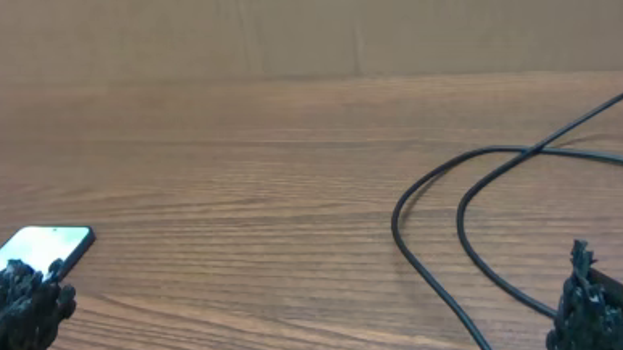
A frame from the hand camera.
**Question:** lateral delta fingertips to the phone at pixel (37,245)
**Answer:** Something like 22.4 centimeters to the left.

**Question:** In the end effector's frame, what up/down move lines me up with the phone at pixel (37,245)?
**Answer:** You'd move 21.1 centimeters down.

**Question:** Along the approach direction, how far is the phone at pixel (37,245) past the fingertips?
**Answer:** Approximately 26.1 centimeters.

